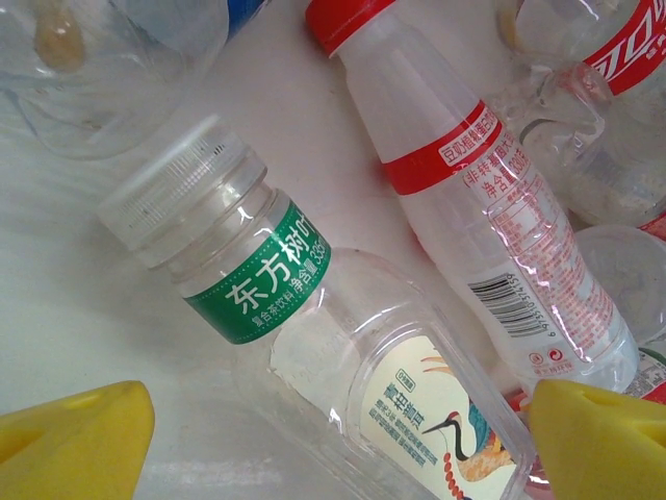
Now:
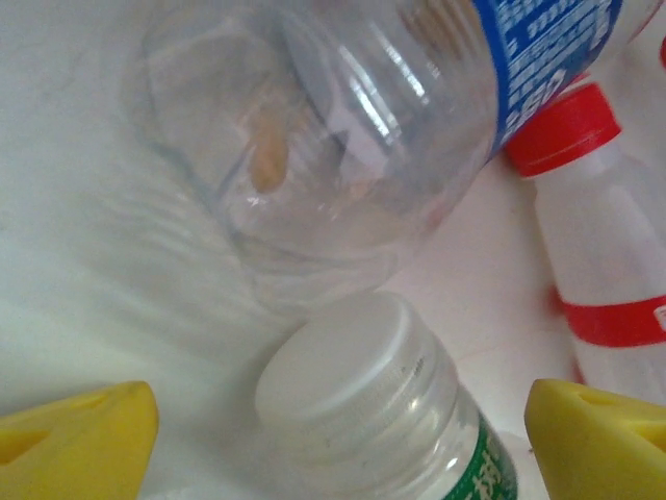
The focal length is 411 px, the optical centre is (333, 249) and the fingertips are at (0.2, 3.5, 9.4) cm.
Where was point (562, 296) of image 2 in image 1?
[381, 157]
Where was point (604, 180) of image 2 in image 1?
[387, 45]
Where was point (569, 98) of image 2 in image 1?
out of view
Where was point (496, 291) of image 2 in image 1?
[326, 163]
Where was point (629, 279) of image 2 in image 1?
[418, 128]
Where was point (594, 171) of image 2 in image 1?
[379, 38]
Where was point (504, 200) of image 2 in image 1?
[321, 82]
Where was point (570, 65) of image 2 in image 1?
out of view
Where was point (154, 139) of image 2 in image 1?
out of view
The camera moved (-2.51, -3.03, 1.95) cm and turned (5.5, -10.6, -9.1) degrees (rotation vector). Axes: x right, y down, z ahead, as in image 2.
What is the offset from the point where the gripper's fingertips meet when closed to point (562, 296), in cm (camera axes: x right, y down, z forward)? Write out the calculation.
Match in image 1: (381, 157)
Lens distortion: small
Corrected for the turn = (381, 157) rotated by (-5.5, 10.6, 9.1) degrees = (470, 210)
Shift in x = 470 - 562 = -92 px
Pixels from centre = 470 - 333 = 137 px
Depth = (focal length * move right - pixels from centre * move ahead) / shift = (411 * (-2.51) - 137 * 1.95) / (-92) = (-1031.61 - 267.15) / (-92) = -1298.76 / (-92) = 14.1 cm
Right of the camera = (x - centre x) * depth / focal length = (562 - 333) * 14.1 / 411 = 7.9 cm
Down from the camera = (y - centre y) * depth / focal length = (296 - 249) * 14.1 / 411 = 1.6 cm
From the fingertips = (right, down, depth) - fingertips = (7.9, 1.6, 14.1) - (0.2, 3.5, 9.4) = (7.7, -1.9, 4.7) cm
Would closing now pinch that exact spot? no
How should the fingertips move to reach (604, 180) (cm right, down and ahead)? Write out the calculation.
Match in image 1: (387, 45)
Lens distortion: small
Corrected for the turn = (387, 45) rotated by (-5.5, 10.6, 9.1) degrees = (492, 100)
Shift in x = 492 - 604 = -112 px
Pixels from centre = 492 - 333 = 159 px
Depth = (focal length * move right - pixels from centre * move ahead) / shift = (411 * (-2.51) - 159 * 1.95) / (-112) = (-1031.61 - 310.05) / (-112) = -1341.66 / (-112) = 12.0 cm
Right of the camera = (x - centre x) * depth / focal length = (604 - 333) * 12.0 / 411 = 7.9 cm
Down from the camera = (y - centre y) * depth / focal length = (180 - 249) * 12.0 / 411 = -2.0 cm
From the fingertips = (right, down, depth) - fingertips = (7.9, -2.0, 12.0) - (0.2, 3.5, 9.4) = (7.7, -5.5, 2.6) cm
Would closing now pinch that exact spot? no
